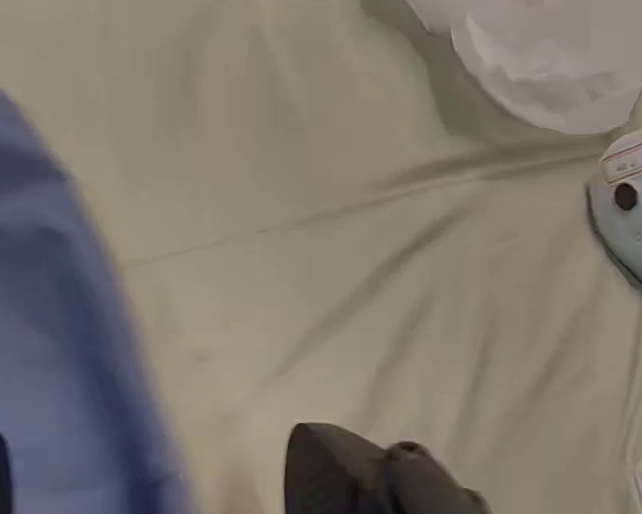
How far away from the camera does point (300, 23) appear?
0.878 ft

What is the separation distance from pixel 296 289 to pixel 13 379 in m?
0.109

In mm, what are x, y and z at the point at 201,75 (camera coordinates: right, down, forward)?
(-59, -97, 226)

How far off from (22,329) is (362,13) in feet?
0.921

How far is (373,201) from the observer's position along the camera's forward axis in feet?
0.678

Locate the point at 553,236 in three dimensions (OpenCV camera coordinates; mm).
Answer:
(122, -9, 224)

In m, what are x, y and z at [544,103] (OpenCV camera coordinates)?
(0.136, -0.082, 0.245)

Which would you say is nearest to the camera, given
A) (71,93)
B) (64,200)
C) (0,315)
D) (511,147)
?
(0,315)

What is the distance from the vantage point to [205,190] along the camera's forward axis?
0.189m

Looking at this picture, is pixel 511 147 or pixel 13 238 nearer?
pixel 13 238

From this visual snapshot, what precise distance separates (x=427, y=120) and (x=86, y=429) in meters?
0.217

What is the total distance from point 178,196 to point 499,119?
0.625ft

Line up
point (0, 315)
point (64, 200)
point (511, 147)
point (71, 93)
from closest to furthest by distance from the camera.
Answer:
point (0, 315)
point (64, 200)
point (71, 93)
point (511, 147)

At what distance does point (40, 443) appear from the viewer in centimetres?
12.1

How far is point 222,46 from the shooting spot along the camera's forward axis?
24.3 cm

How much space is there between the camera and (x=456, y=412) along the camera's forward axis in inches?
6.61

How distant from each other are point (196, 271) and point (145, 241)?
0.081 ft

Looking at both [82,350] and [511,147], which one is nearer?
[82,350]

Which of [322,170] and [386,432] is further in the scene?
[322,170]

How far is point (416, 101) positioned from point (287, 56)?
7.7cm

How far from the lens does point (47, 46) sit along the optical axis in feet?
0.719

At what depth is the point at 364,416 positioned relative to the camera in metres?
0.159

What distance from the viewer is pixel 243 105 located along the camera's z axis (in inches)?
8.67
